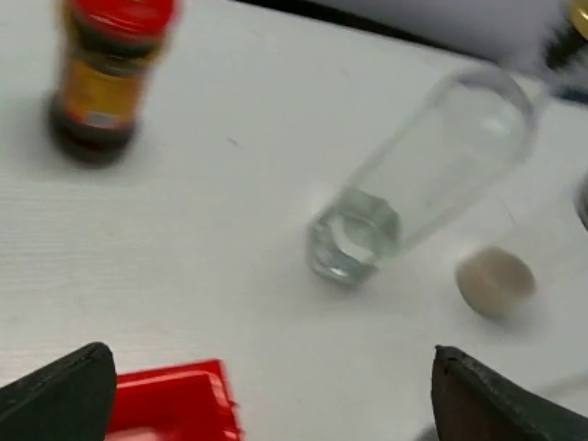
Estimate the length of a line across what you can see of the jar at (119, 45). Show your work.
Actual span ~ 5.5 cm
Edges: (65, 40), (162, 50)
Apparent span = sqrt((162 - 65)**2 + (50 - 40)**2) = 98 px
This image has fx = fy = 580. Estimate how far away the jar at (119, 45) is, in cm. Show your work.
Depth = focal length * actual span / apparent span = 580 * 5.5 / 98 = 32.6 cm
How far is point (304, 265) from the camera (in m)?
0.470
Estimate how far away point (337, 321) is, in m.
0.463
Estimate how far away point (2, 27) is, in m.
0.432
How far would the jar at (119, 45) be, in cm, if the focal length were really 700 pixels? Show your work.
Depth = focal length * actual span / apparent span = 700 * 5.5 / 98 = 39.3 cm
